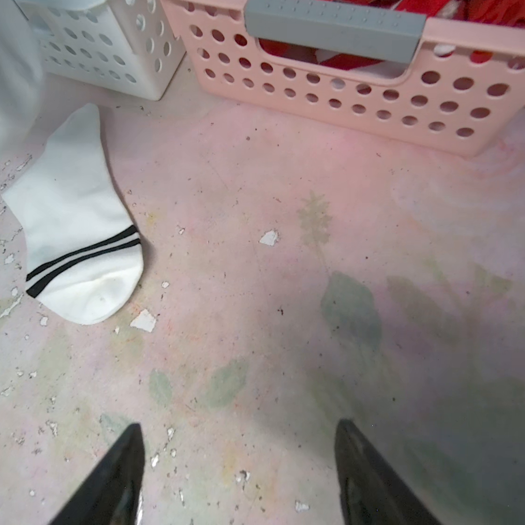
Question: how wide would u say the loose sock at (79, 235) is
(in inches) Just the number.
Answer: 3.2

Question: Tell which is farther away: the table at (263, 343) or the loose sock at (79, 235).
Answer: loose sock

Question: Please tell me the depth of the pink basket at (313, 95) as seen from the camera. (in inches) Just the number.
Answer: 8.1

